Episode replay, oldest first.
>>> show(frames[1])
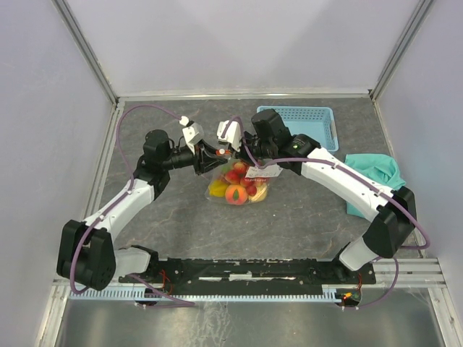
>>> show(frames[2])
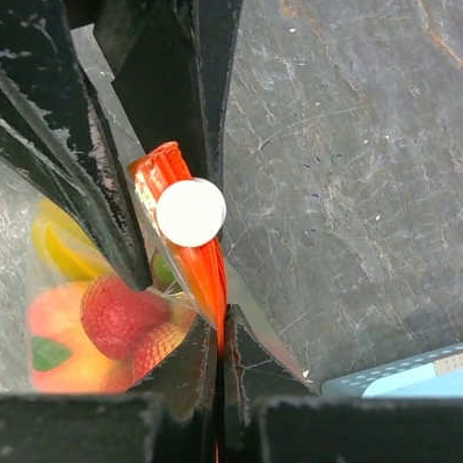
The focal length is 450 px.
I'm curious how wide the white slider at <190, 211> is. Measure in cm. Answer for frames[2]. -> 1.6 cm
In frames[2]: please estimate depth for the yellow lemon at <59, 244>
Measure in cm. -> 33.9 cm
